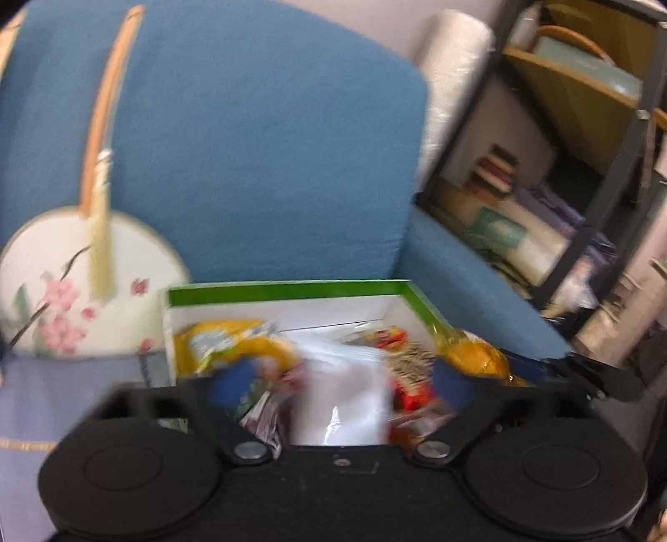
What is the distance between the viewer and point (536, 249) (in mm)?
553

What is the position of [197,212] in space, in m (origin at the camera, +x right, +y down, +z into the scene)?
(-0.118, -0.060, 0.228)

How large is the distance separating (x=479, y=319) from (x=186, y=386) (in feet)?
0.98

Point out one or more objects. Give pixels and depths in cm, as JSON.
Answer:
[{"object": "backrest", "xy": [259, 146], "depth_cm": 23.8}]

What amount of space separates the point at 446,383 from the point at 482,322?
22.0 cm

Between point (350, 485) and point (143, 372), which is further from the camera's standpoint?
point (143, 372)

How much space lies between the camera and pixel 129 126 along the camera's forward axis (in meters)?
0.17

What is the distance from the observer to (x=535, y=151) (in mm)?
646

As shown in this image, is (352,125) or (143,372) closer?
(143,372)

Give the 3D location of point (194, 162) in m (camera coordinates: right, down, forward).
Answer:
(-0.117, -0.098, 0.210)

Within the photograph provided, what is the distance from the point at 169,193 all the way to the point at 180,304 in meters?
0.09

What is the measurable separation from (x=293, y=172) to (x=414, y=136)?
165 mm

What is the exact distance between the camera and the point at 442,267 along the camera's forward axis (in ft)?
1.14

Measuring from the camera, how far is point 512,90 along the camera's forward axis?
0.46 metres

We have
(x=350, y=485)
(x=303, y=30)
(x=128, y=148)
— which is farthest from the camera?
(x=303, y=30)

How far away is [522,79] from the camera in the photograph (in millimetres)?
416

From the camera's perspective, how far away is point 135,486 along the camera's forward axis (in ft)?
0.13

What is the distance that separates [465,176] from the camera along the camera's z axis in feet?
1.69
